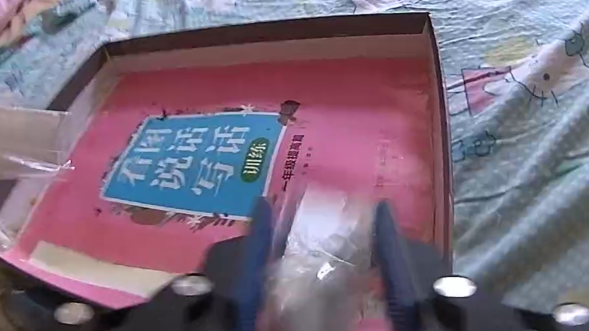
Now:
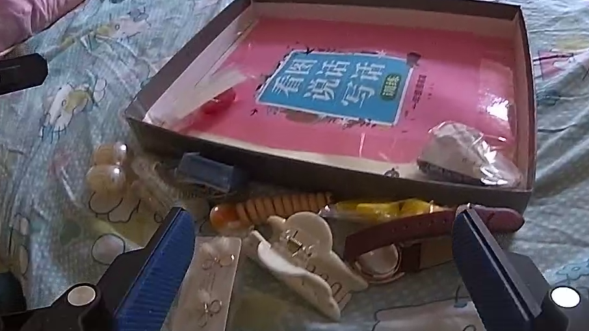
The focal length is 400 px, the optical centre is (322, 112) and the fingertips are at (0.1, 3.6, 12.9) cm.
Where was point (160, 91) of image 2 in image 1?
[4, 195]
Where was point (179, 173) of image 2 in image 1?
[10, 314]
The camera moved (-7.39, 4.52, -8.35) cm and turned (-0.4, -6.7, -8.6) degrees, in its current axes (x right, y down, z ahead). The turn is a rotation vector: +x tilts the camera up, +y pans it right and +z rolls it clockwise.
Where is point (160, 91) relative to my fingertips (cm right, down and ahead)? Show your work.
Match in image 1: (4, 195)
Lens distortion: too large to triangulate
Depth by eye ≈ 34.2 cm
Right of the camera ≈ -14.7 cm
Down from the camera ≈ -1.9 cm
Offset = (right, down, depth) - fingertips = (-14.7, -1.9, 34.2) - (0.1, 3.6, 12.9) = (-14.8, -5.5, 21.3) cm
Would closing now pinch that exact spot? no
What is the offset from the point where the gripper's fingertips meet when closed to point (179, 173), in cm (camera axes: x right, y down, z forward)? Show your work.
Match in image 1: (10, 314)
Lens distortion: too large to triangulate
Depth by eye ≈ 25.7 cm
Right of the camera ≈ -9.7 cm
Down from the camera ≈ 4.2 cm
Offset = (right, down, depth) - fingertips = (-9.7, 4.2, 25.7) - (0.1, 3.6, 12.9) = (-9.8, 0.6, 12.8) cm
Would closing now pinch that exact spot? no
